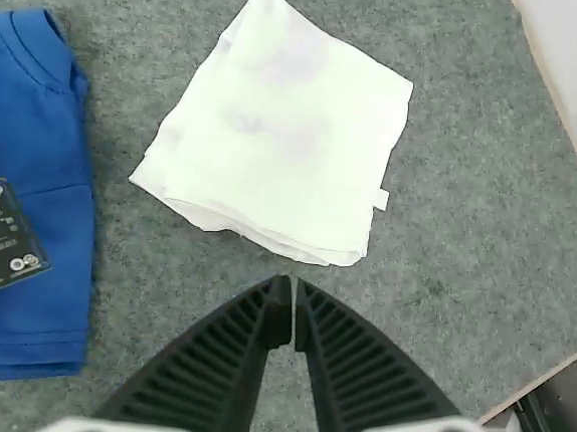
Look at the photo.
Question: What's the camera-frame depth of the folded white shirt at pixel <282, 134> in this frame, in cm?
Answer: about 30.7 cm

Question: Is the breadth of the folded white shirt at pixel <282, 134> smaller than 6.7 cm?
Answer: no

